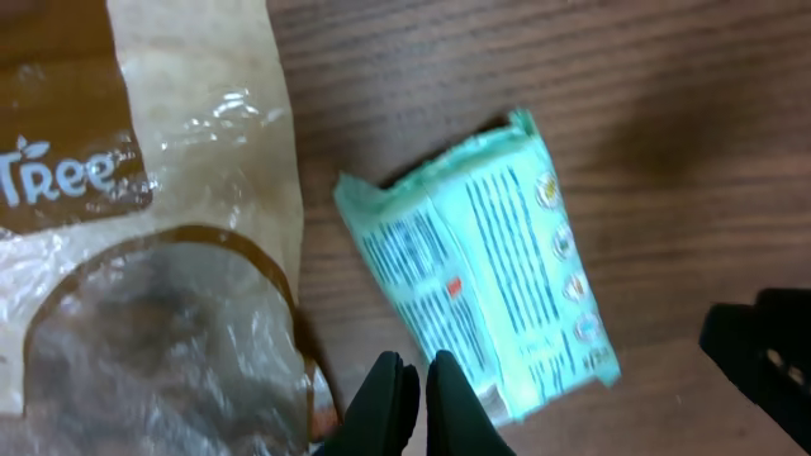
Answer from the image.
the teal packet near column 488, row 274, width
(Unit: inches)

2.7 inches

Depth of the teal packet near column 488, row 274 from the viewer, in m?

0.144 meters

